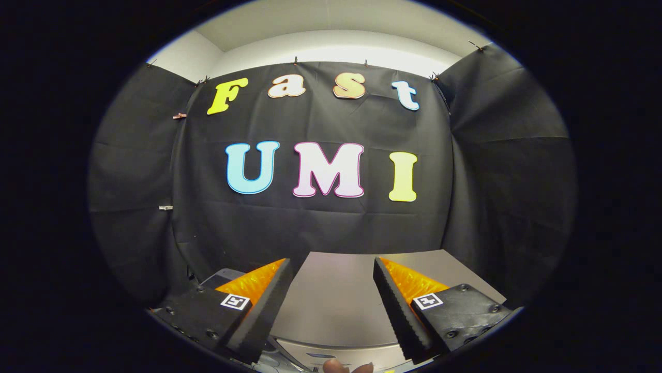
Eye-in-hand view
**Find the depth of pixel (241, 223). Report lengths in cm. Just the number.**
76.6

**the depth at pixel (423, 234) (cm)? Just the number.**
80.3

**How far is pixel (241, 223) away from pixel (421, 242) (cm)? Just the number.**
95.9

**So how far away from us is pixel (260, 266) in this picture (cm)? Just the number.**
75.9

